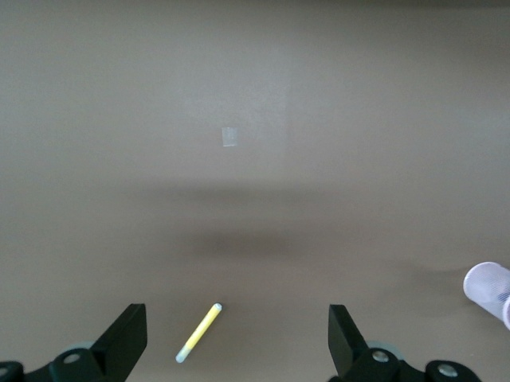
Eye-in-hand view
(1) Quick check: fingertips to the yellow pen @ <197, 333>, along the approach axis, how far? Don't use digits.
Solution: Thirty-seven centimetres
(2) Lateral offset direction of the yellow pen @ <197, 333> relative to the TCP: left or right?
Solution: Left
